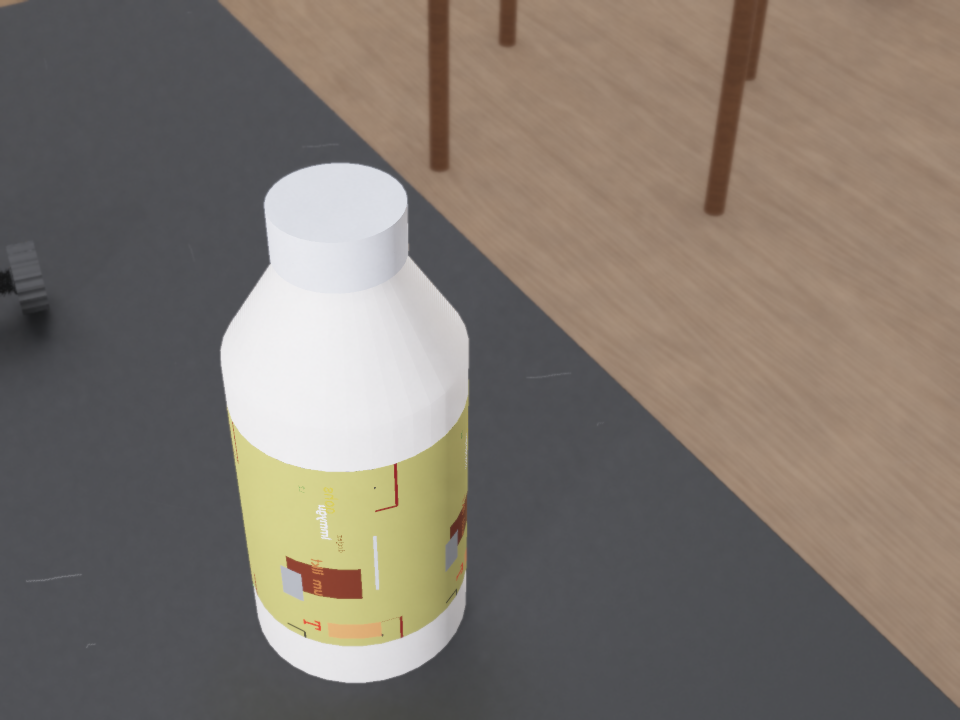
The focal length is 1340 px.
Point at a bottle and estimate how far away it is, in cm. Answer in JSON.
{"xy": [350, 432], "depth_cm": 28.8}
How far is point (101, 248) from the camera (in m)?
0.488
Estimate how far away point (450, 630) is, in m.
0.354
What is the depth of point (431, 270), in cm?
48.0
